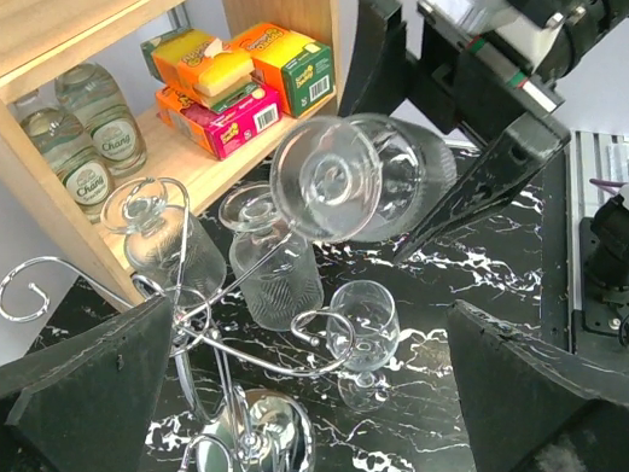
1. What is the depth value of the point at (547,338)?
62.3 centimeters
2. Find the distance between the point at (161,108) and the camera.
62.0 centimeters
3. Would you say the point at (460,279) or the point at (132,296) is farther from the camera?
the point at (460,279)
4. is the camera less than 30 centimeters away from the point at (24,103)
no
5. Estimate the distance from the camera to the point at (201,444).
56.8 centimeters
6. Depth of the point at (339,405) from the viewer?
59.1 centimeters
